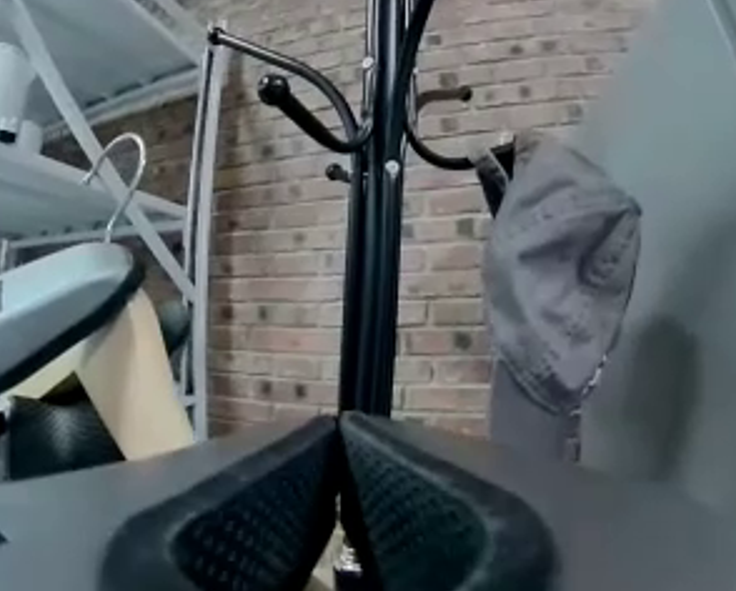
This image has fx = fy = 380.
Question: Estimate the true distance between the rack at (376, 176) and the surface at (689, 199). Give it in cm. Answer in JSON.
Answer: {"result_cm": 29.8}

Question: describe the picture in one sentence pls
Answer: A gripper faces a black coat stand with a grey fabric item hanging on it, in front of a brick wall with pale metal shelving to the left.

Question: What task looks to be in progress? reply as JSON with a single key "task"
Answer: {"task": "hanging an item on a coat stand or taking one off it"}

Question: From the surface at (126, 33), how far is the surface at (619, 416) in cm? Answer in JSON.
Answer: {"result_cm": 123.9}

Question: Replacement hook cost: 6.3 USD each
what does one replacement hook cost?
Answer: One replacement hook costs 6.3 USD.

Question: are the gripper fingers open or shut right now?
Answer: The fingers look shut, with their tips together.

